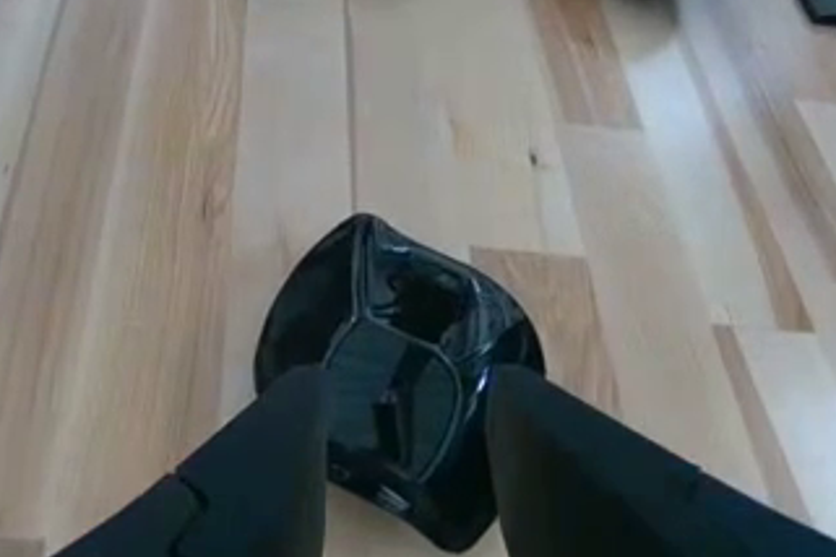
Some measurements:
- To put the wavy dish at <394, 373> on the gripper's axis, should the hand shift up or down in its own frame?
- down
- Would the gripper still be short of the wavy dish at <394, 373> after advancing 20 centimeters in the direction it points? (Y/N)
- N
